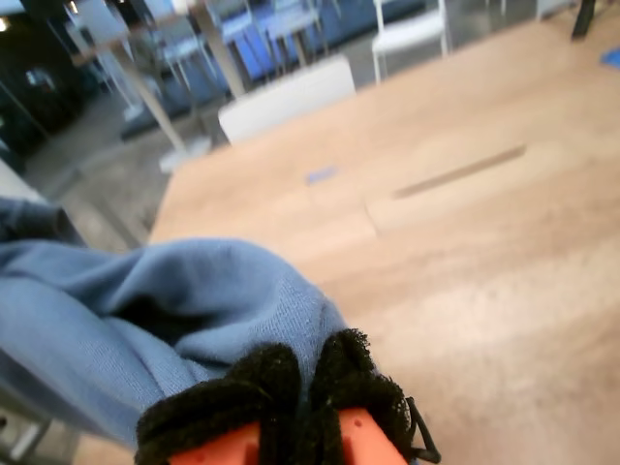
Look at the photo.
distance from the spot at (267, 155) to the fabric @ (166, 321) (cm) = 80.7
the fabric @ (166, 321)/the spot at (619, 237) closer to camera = fabric @ (166, 321)
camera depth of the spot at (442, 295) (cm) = 40.9
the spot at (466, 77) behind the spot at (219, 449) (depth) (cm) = 73.0
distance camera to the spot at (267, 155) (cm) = 92.9
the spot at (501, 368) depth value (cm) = 32.7
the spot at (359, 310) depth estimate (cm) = 44.0
